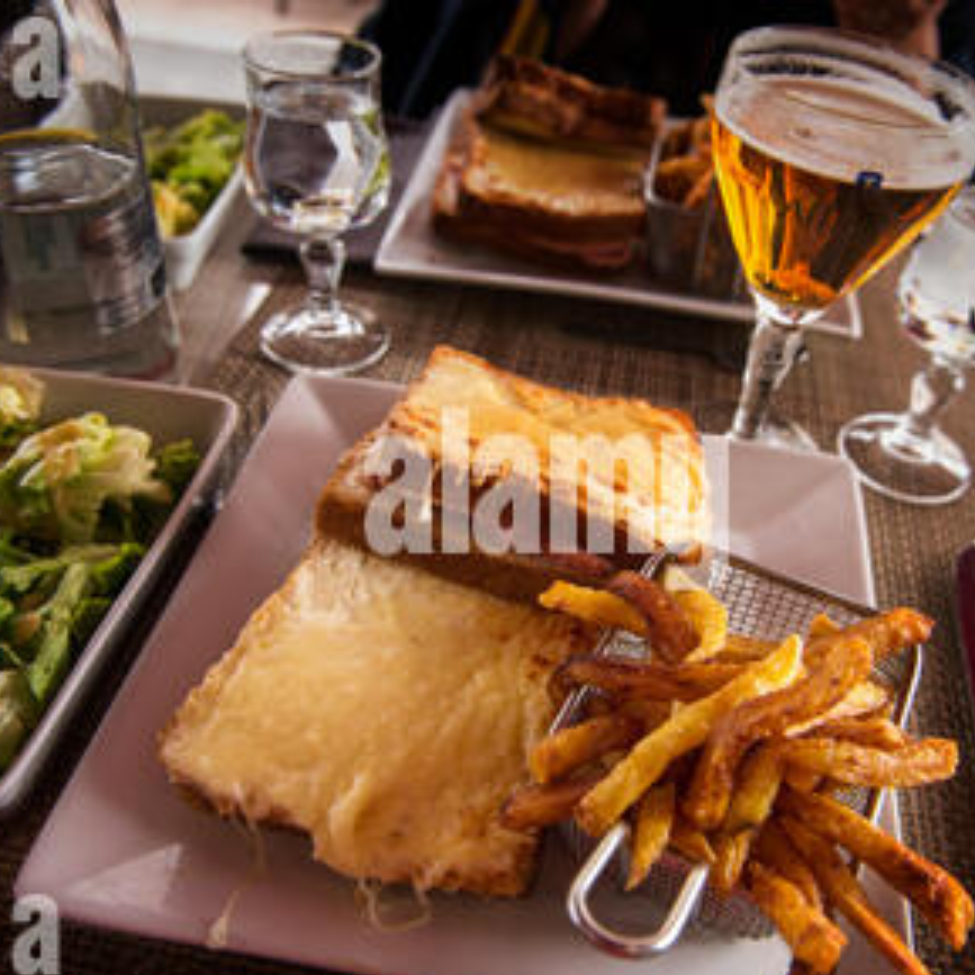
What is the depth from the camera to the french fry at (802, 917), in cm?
28.0
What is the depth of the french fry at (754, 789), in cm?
30.2
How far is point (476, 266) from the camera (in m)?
0.582
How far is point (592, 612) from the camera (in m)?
0.348
